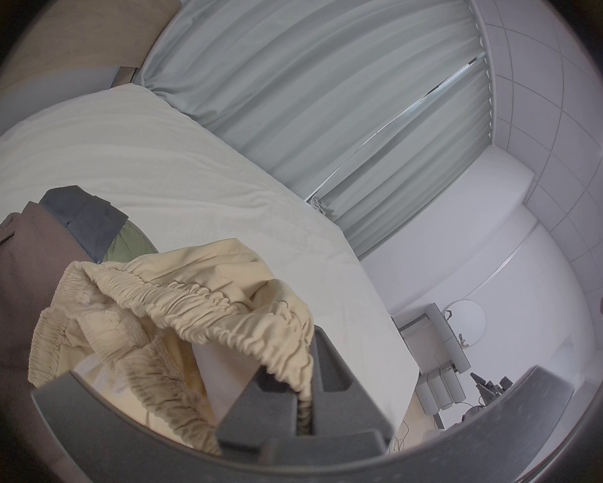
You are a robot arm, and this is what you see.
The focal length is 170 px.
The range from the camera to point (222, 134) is 33 inches.
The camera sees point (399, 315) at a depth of 84 inches.
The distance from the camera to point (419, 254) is 76 inches.
